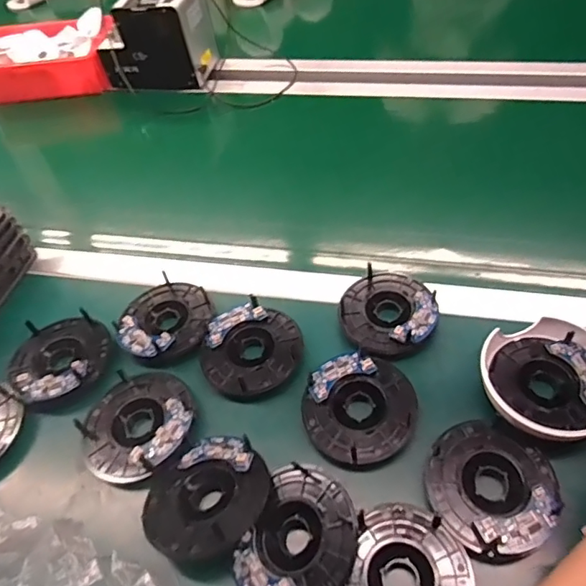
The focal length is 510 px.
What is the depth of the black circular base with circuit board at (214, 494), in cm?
41.0
